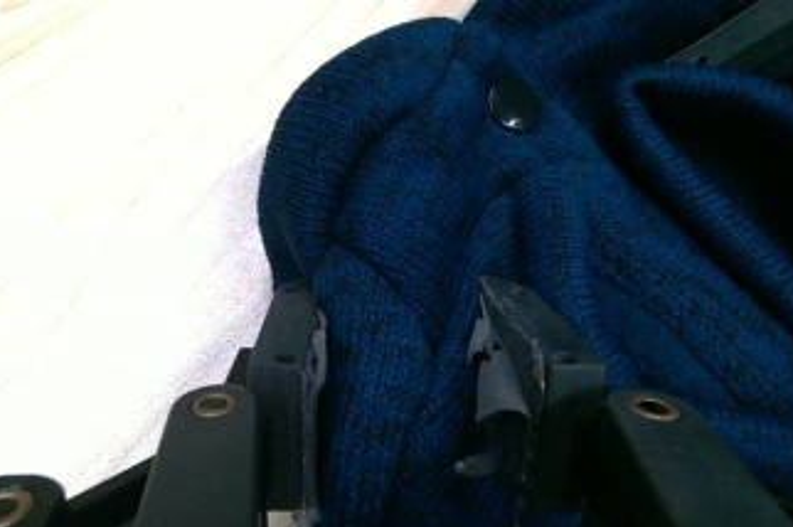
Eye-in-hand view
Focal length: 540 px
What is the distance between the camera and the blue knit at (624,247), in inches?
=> ~3.7 in
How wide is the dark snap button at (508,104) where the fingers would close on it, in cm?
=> ~1.2 cm
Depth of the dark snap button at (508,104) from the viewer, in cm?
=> ~10.2 cm
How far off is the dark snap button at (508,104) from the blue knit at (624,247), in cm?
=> ~3.4 cm
